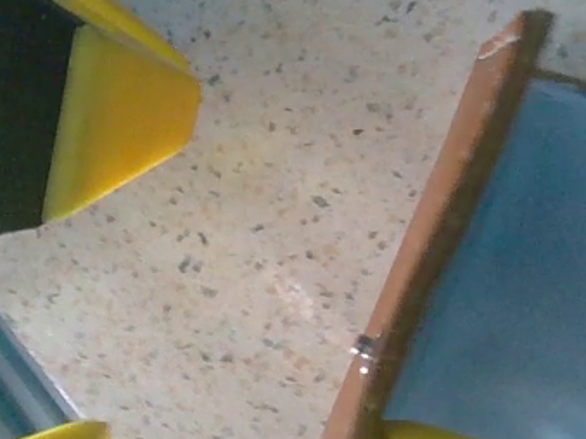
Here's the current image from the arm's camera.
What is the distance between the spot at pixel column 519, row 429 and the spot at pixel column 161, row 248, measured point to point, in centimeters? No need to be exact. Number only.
11
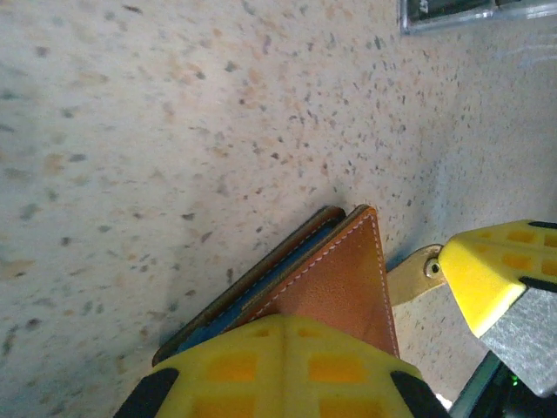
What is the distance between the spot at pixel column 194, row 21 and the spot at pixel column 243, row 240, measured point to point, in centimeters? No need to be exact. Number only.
5
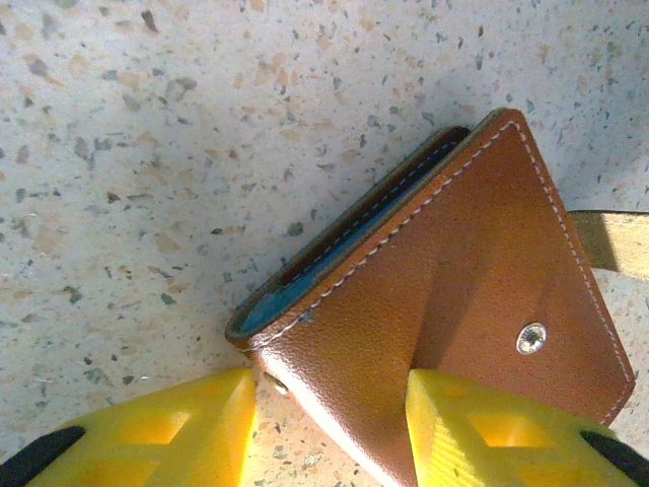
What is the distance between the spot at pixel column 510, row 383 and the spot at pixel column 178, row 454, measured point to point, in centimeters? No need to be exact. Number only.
8
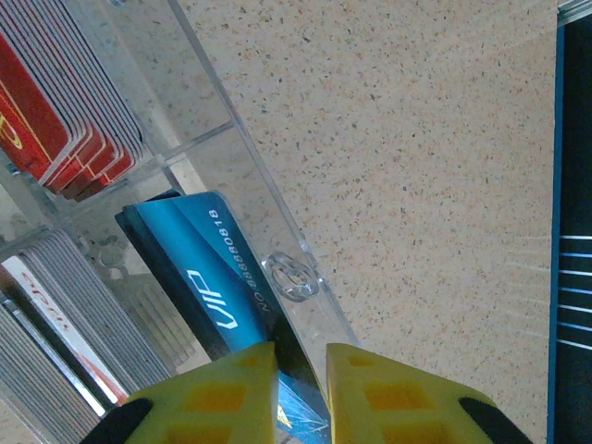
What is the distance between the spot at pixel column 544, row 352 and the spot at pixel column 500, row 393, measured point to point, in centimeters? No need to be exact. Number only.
8
